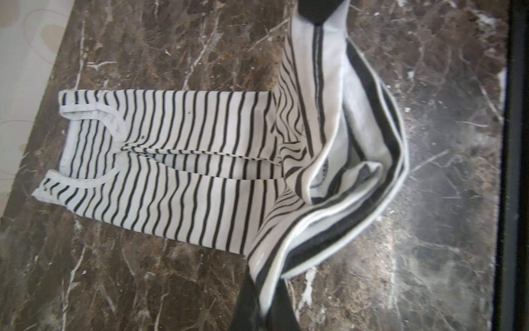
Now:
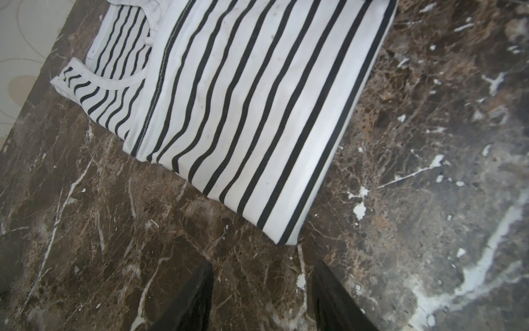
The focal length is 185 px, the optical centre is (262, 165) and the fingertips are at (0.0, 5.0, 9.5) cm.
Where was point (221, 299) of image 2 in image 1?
[210, 304]
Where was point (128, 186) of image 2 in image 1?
[123, 254]
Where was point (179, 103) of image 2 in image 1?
[148, 187]
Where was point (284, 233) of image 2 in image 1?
[240, 246]
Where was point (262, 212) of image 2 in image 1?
[227, 239]
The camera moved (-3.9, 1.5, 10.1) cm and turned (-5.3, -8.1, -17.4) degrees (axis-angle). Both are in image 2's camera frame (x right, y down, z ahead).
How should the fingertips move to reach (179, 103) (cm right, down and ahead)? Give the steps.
Match in image 1: (148, 187)
Lens distortion: small, but non-square pixels can throw off triangulation
Depth ~ 18.0 cm
Right of the camera ~ -8.1 cm
Down from the camera ~ -5.6 cm
From the fingertips = (right, down, depth) - fingertips = (-8.1, -5.6, 18.0) - (0.0, 5.0, 9.5) = (-8.1, -10.6, 8.5) cm
If I closed now, would that point be between the fingertips? no
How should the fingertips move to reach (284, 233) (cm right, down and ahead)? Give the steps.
Match in image 1: (240, 246)
Lens distortion: small, but non-square pixels can throw off triangulation
Depth ~ 13.8 cm
Right of the camera ~ 1.6 cm
Down from the camera ~ 4.7 cm
From the fingertips = (right, down, depth) - fingertips = (1.6, 4.7, 13.8) - (0.0, 5.0, 9.5) = (1.6, -0.3, 4.3) cm
If I closed now, would that point be between the fingertips? no
